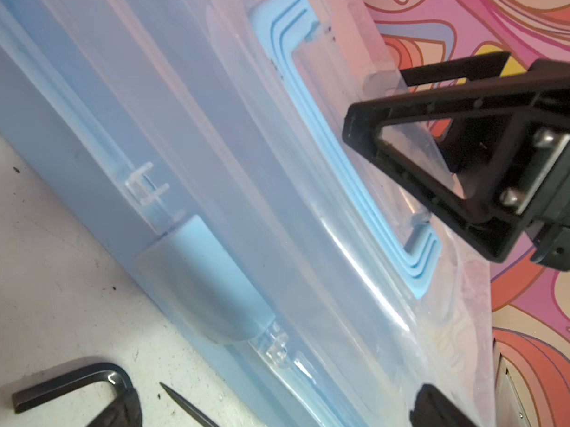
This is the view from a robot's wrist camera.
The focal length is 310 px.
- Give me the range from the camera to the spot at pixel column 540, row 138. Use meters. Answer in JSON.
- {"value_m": 0.107}
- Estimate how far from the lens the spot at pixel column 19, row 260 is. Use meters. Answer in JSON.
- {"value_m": 0.138}
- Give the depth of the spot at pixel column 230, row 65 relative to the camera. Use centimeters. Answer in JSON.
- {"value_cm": 8.6}
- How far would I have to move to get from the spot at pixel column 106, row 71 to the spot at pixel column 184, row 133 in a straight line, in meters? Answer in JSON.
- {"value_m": 0.027}
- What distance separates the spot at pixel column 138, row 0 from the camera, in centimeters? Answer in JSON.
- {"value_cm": 8.3}
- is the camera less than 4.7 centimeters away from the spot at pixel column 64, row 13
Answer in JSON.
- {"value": false}
